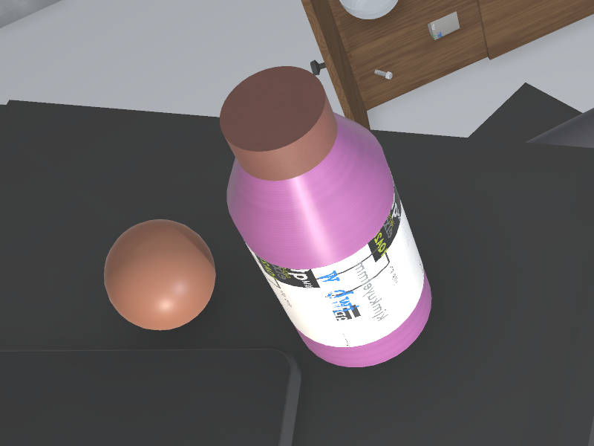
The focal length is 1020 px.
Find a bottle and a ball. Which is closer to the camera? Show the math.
Bottle: at (323, 219), depth ≈ 28.3 cm
Ball: at (160, 274), depth ≈ 34.6 cm
Comparison: 28.3 < 34.6
Answer: bottle
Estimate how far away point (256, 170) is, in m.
0.276
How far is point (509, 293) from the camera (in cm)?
34.5
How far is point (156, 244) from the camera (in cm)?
35.0
